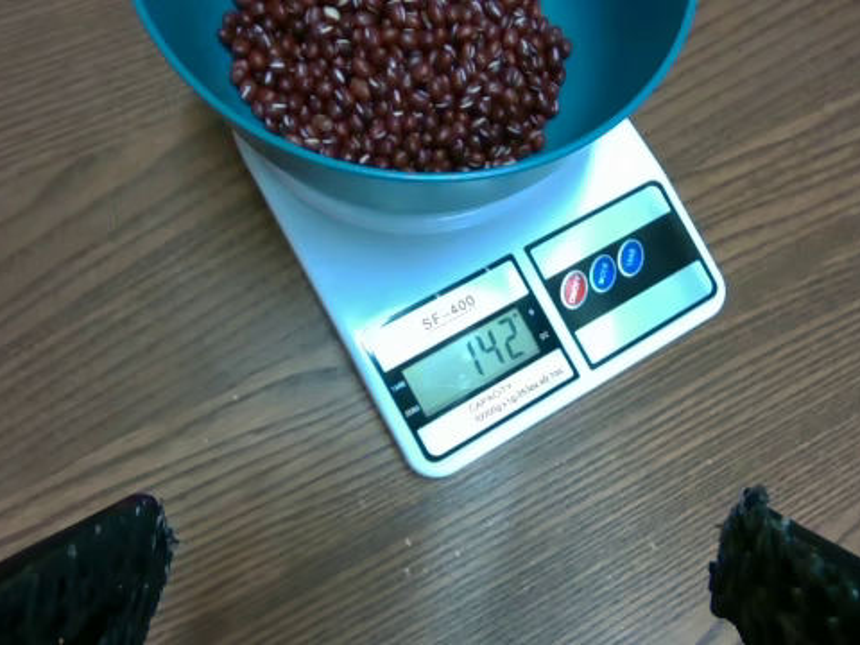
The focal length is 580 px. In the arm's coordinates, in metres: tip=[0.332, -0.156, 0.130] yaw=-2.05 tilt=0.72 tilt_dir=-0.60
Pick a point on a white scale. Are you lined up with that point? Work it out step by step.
White scale: pixel (506, 301)
Going straight down, the gripper lands at: (415, 501)
Gap right in the image ≈ 0.033 m
Gap up in the image ≈ 0.076 m
Image right, in the arm's axes = (cos(yaw), sin(yaw)) = (cos(-2.05), sin(-2.05)) = (-0.461, -0.887)
Image up, in the arm's axes = (-sin(yaw), cos(yaw)) = (0.887, -0.461)
Move = gap right × image right + gap up × image up = 0.033 × (-0.461, -0.887) + 0.076 × (0.887, -0.461) = (0.052, -0.064) m
Goal = tip + move = (0.332, -0.156) + (0.052, -0.064) = (0.384, -0.220) m
Distance to move = √(0.052² + (-0.064)²) = 0.082 m
Lined up (within 0.02 m)? 0.082 ≥ 0.02, so no
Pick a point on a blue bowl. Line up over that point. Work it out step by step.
Blue bowl: pixel (624, 33)
Going straight down, the gripper lands at: (415, 501)
Gap right in the image ≈ 0.067 m
Gap up in the image ≈ 0.160 m
Image right, in the arm's axes = (cos(yaw), sin(yaw)) = (cos(-2.05), sin(-2.05)) = (-0.461, -0.887)
Image up, in the arm's axes = (-sin(yaw), cos(yaw)) = (0.887, -0.461)
Move = gap right × image right + gap up × image up = 0.067 × (-0.461, -0.887) + 0.160 × (0.887, -0.461) = (0.111, -0.133) m
Goal = tip + move = (0.332, -0.156) + (0.111, -0.133) = (0.443, -0.289) m
Distance to move = √(0.111² + (-0.133)²) = 0.173 m
Lined up to begin with (within 0.02 m)? 0.173 ≥ 0.02, so no
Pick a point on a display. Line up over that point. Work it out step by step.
Display: pixel (497, 346)
Going straight down, the gripper lands at: (415, 501)
Gap right in the image ≈ 0.030 m
Gap up in the image ≈ 0.058 m
Image right, in the arm's axes = (cos(yaw), sin(yaw)) = (cos(-2.05), sin(-2.05)) = (-0.461, -0.887)
Image up, in the arm's axes = (-sin(yaw), cos(yaw)) = (0.887, -0.461)
Move = gap right × image right + gap up × image up = 0.030 × (-0.461, -0.887) + 0.058 × (0.887, -0.461) = (0.038, -0.053) m
Goal = tip + move = (0.332, -0.156) + (0.038, -0.053) = (0.370, -0.209) m
Distance to move = √(0.038² + (-0.053)²) = 0.065 m
Lined up to begin with (within 0.02 m)? 0.065 ≥ 0.02, so no
